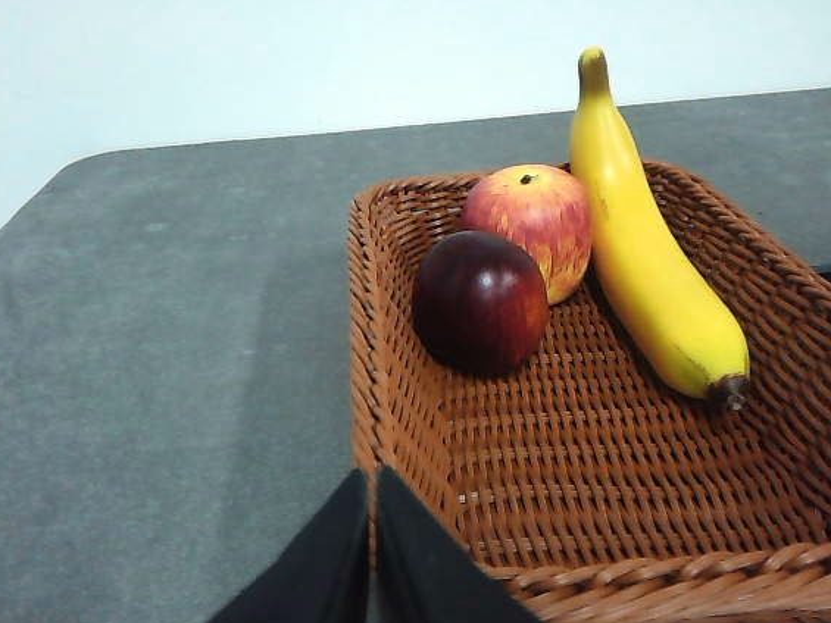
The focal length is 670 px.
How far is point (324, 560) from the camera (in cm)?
8.8
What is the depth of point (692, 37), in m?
0.666
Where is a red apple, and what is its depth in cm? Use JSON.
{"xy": [536, 204], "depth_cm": 32.8}
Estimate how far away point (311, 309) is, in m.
0.400
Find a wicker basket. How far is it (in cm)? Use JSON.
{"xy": [628, 509], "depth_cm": 24.9}
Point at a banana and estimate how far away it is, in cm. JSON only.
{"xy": [674, 315], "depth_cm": 28.9}
